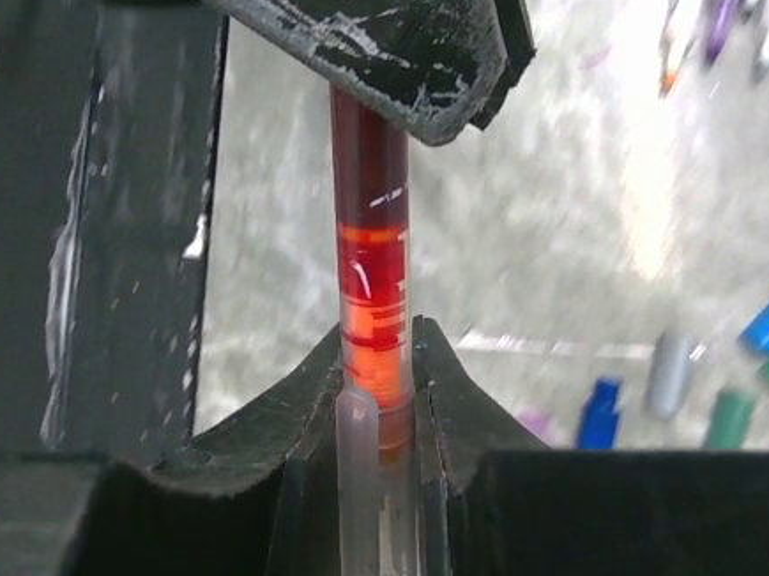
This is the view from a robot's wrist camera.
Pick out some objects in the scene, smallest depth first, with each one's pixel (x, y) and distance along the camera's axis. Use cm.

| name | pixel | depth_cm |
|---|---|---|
| orange marker | [370, 152] | 8.9 |
| green marker | [732, 414] | 25.8 |
| blue marker cap | [600, 419] | 26.3 |
| gray marker | [670, 377] | 26.3 |

